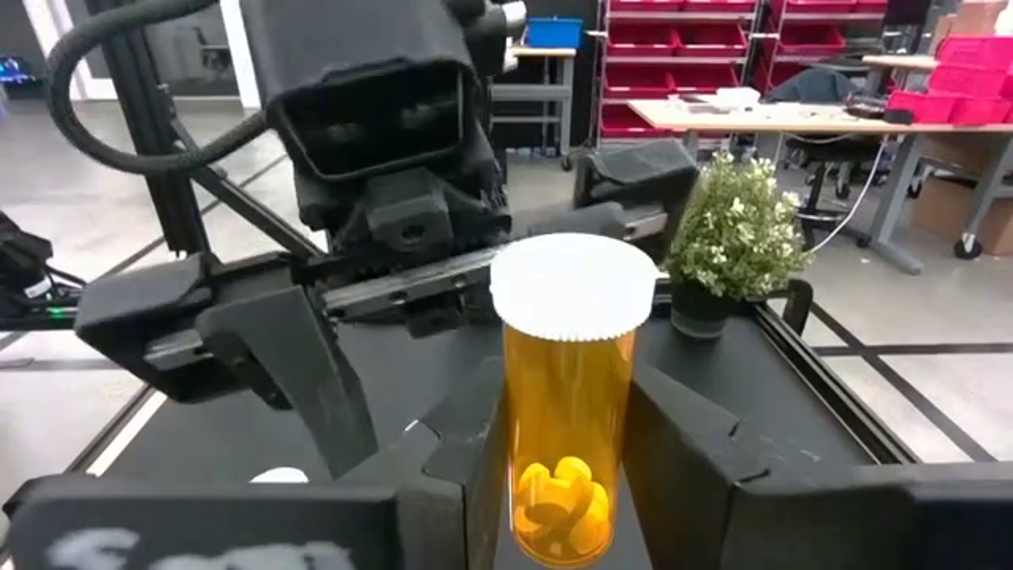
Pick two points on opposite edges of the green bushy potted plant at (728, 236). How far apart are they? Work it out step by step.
Physical size ≈ 14.8 cm
Endpoints: (671, 281), (785, 193)
Size in the image = sqrt((785 - 671)^2 + (281 - 193)^2) = 144 px
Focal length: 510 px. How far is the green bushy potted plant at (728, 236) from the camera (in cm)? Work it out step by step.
Distance = focal length * physical size / size in the image = 510 * 14.8 / 144 = 52.4 cm
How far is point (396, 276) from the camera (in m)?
0.162
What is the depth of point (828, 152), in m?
2.677
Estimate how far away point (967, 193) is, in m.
2.881
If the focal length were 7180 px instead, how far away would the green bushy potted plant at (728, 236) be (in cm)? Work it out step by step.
Distance = focal length * physical size / size in the image = 7180 * 14.8 / 144 = 737.9 cm
